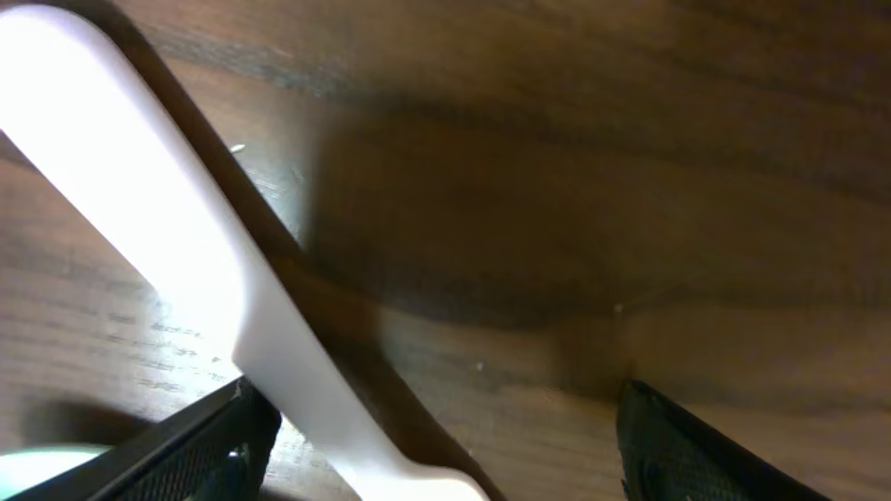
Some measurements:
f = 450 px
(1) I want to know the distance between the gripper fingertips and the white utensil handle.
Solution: 8.3 centimeters
